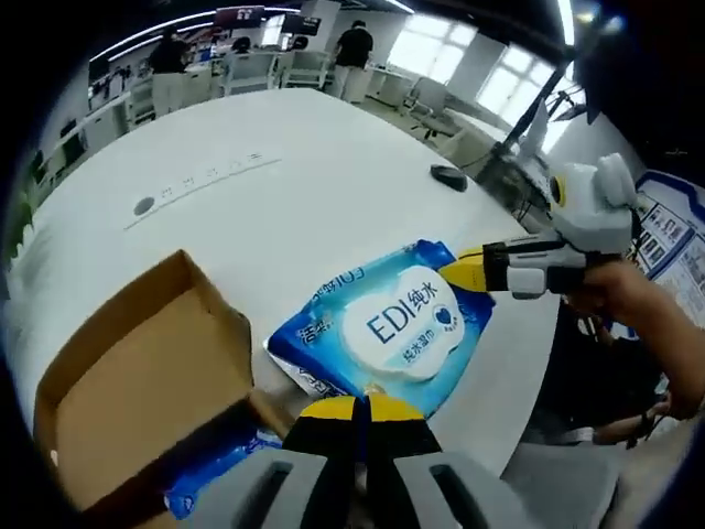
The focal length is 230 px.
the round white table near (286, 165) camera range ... 0.34 m
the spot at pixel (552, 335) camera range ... 0.32 m
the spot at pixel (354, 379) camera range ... 0.12 m
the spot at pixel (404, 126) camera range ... 2.67 m
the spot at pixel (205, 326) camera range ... 0.14 m
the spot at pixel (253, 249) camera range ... 0.24 m
